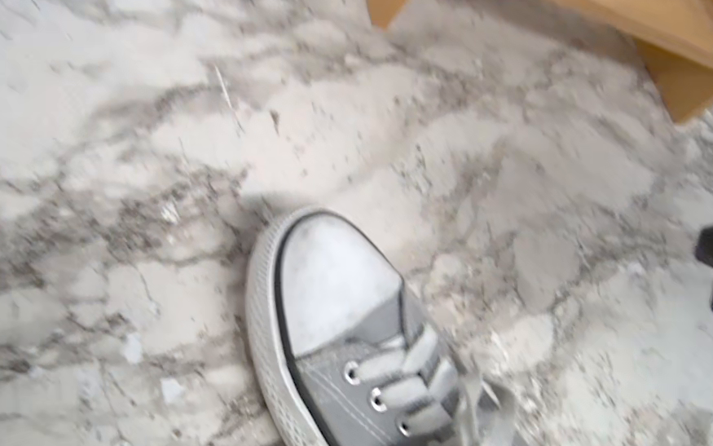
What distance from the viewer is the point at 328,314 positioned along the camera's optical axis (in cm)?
23.5

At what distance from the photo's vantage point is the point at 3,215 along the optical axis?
21.2 cm

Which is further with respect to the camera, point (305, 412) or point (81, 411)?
point (305, 412)

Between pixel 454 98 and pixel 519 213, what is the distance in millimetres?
93

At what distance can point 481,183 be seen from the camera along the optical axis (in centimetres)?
40.7

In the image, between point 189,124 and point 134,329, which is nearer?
point 134,329

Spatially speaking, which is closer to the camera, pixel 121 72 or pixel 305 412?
pixel 305 412

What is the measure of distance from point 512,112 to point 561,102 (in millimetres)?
73

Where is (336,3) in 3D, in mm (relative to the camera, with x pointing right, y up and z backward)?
(-18, 151, -409)

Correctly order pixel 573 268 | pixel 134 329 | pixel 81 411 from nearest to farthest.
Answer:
pixel 81 411, pixel 134 329, pixel 573 268

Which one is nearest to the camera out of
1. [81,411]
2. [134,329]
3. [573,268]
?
[81,411]

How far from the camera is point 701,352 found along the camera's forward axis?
46.2cm

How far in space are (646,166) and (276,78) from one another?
0.366 meters

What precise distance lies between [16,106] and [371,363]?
0.197 m

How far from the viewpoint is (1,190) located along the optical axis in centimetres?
21.6

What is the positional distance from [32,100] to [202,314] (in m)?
0.128

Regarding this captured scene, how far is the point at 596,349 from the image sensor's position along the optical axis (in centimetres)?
39.5

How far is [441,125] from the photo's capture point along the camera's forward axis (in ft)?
1.348

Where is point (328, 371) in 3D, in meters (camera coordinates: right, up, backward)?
(-0.013, -0.057, -0.228)

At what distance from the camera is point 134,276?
235 millimetres

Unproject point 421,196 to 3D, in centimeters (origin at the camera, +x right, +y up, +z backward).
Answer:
(3.8, 1.6, -36.7)

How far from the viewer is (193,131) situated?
0.287 m

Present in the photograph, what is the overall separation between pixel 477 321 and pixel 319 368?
0.144 meters
